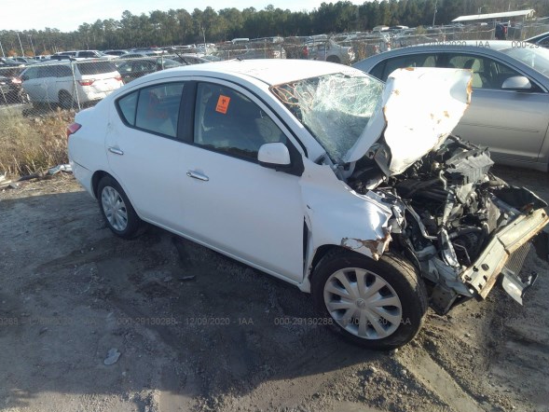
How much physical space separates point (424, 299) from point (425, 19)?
2297 inches

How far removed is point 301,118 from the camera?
3.08 meters

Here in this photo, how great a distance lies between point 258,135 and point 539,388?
2.42 m

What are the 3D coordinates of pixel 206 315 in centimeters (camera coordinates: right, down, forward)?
(-54, 87, 343)

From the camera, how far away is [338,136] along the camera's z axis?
125 inches

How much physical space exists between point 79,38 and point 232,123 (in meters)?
74.5

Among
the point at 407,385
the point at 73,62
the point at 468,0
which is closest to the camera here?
the point at 407,385

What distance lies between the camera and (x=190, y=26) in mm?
64758

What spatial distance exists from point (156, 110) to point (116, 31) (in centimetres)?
7107

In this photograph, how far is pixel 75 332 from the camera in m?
3.35

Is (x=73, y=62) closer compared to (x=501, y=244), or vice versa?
(x=501, y=244)

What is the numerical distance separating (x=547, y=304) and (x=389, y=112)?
1972 mm

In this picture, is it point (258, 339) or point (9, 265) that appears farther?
point (9, 265)

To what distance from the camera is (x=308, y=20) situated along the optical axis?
188 feet

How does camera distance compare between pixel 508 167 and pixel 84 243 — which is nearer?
pixel 84 243

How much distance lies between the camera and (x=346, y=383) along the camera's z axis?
108 inches

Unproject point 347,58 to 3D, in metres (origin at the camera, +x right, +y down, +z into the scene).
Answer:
(3.20, -6.50, 19.03)

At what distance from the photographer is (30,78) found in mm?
14466

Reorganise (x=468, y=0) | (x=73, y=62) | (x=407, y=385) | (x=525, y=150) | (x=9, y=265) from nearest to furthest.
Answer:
(x=407, y=385)
(x=9, y=265)
(x=525, y=150)
(x=73, y=62)
(x=468, y=0)

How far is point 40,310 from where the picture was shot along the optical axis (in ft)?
11.9

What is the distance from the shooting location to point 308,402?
2.62 meters

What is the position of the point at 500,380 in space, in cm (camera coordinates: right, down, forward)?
(140, 108, 268)

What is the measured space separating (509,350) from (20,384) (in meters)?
3.31
